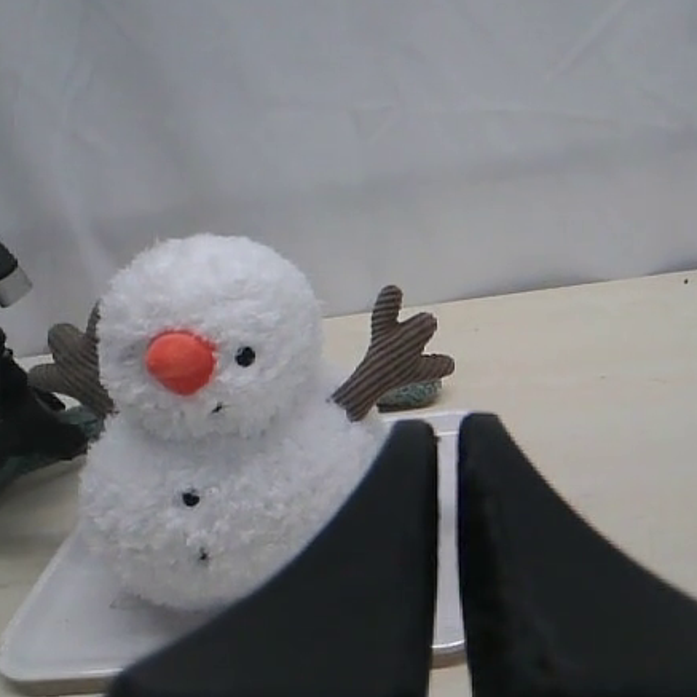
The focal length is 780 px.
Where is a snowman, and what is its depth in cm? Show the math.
Location: (236, 442)
Edge pixels: (96, 552), (311, 289)
Size in pixels = √((311 - 96)² + (552 - 289)²) = 340 px
Actual size ≈ 15.5 cm
Depth = focal length · actual size / size in pixels = 780 · 15.5 / 340 = 35.6 cm
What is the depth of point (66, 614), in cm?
41.6
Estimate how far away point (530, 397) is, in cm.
54.8
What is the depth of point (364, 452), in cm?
38.9
